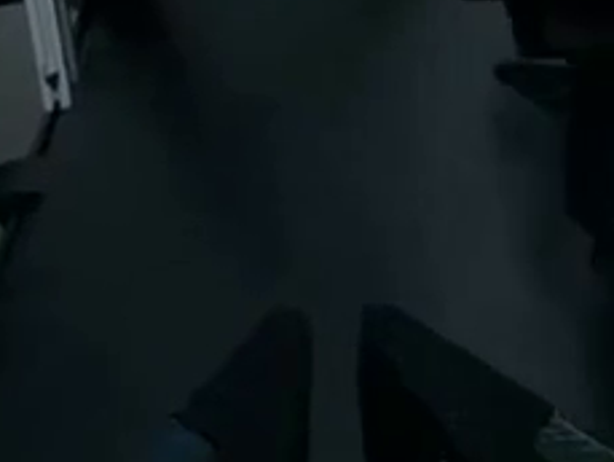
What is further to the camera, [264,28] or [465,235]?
[264,28]

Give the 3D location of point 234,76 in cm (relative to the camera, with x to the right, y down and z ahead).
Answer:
(-4.1, -8.6, 48.3)

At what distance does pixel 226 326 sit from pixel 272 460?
1.081 feet

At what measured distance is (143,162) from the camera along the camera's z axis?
1.534 feet

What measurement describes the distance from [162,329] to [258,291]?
49mm

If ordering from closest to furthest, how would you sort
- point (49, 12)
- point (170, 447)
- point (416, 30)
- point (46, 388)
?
point (170, 447), point (46, 388), point (416, 30), point (49, 12)

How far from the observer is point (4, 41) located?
2.024 m

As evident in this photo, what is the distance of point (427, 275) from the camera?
37.9 cm

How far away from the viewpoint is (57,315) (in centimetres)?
42.7

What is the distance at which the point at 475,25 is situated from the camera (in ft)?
1.471

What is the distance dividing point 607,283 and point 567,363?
0.038 metres

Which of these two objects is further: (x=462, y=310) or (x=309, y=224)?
(x=309, y=224)

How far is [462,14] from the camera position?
0.457m

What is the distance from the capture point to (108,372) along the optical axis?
0.399 m

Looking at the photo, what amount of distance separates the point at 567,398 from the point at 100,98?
12.34 inches

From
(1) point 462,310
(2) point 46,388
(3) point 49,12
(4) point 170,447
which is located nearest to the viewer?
(4) point 170,447

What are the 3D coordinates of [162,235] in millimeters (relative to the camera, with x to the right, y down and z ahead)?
(-74, 2, 436)

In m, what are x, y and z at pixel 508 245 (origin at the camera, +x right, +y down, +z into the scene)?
(0.084, 0.006, 0.375)

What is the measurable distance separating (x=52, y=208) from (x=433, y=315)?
0.726 feet

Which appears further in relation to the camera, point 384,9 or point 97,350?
point 384,9

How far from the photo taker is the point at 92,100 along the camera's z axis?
50.9 cm

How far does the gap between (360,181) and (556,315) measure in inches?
4.42

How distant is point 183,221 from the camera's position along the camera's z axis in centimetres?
43.6
